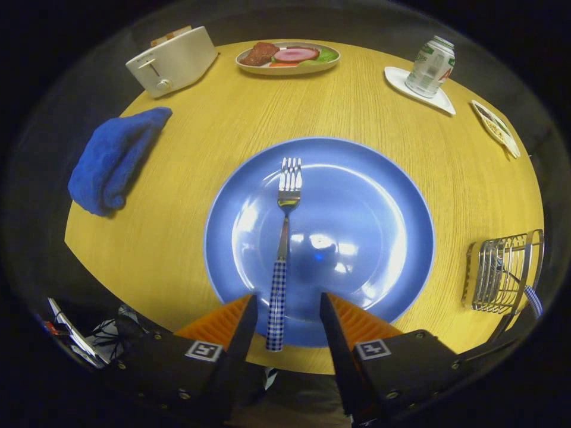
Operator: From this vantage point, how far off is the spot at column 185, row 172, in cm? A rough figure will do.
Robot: 22 centimetres
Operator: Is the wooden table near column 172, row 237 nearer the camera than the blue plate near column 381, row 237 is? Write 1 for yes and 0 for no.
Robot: 0
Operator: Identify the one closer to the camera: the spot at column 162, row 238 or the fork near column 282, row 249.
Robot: The fork near column 282, row 249
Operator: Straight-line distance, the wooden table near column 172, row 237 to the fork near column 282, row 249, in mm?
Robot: 132 millimetres
